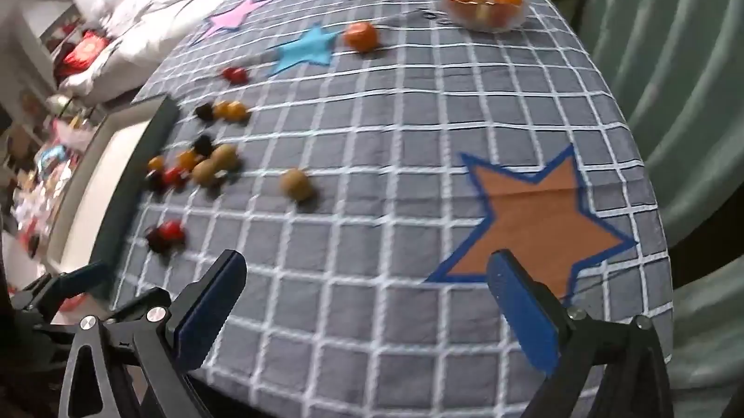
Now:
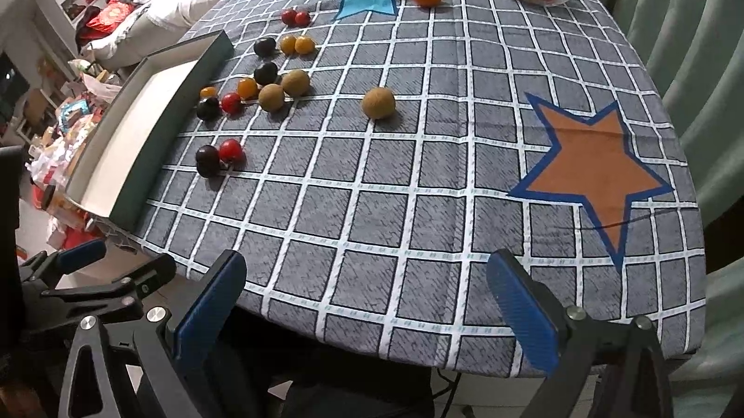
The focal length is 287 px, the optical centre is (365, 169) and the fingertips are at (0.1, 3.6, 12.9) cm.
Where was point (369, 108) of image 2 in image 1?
[286, 190]
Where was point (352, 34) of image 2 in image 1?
[286, 93]
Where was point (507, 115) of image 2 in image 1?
[435, 184]
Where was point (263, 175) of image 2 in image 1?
[201, 256]
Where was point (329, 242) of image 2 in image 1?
[256, 325]
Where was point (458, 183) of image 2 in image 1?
[373, 271]
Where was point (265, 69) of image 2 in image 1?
[202, 139]
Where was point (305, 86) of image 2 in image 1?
[236, 161]
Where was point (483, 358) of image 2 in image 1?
out of view
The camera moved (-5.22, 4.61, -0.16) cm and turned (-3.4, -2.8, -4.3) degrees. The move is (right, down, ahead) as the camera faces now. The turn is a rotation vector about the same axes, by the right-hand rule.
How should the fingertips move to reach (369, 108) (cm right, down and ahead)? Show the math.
Match in image 1: (286, 190)
Lens distortion: small
Corrected for the turn = (286, 190) rotated by (3.4, 2.8, 4.3) degrees = (300, 167)
Shift in x = 300 - 369 = -69 px
Pixels from centre = 300 - 365 = -65 px
Depth = (focal length × move right - pixels from centre × move ahead) / shift = (287 × (-5.22) - (-65) × (-0.16)) / (-69) = (-1498.14 - 10.4) / (-69) = -1508.54 / (-69) = 21.9 cm
Right of the camera = (x - centre x) × depth / focal length = (369 - 365) × 21.9 / 287 = 0.3 cm
Down from the camera = (y - centre y) × depth / focal length = (108 - 169) × 21.9 / 287 = -4.7 cm
From the fingertips = (right, down, depth) - fingertips = (0.3, -4.7, 21.9) - (0.1, 3.6, 12.9) = (0.2, -8.3, 9.0) cm
If I closed now, would that point be between the fingertips? no
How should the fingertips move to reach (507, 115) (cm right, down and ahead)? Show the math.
Match in image 1: (435, 184)
Lens distortion: too large to triangulate
Depth by eye ≈ 20.3 cm
Right of the camera ≈ 11.2 cm
Down from the camera ≈ -4.3 cm
From the fingertips = (right, down, depth) - fingertips = (11.2, -4.3, 20.3) - (0.1, 3.6, 12.9) = (11.1, -7.9, 7.4) cm
If I closed now, would that point be between the fingertips? no
